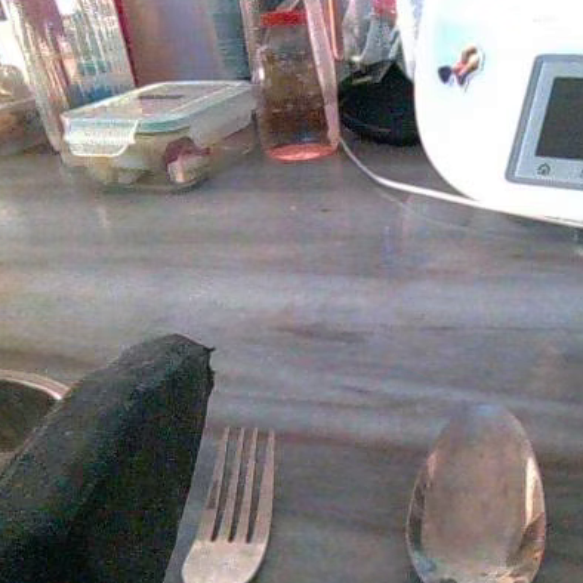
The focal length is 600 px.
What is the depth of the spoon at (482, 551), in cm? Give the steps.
Physical span ≈ 4.0 cm
Opposite edges: (409, 551), (543, 551)
Span in pixels = 543 − 409 = 134 px
Depth = focal length × physical span ÷ span in pixels = 600 × 4.0 ÷ 134 = 17.9 cm
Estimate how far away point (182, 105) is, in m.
0.481
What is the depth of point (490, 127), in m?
0.368
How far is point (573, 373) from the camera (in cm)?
25.1
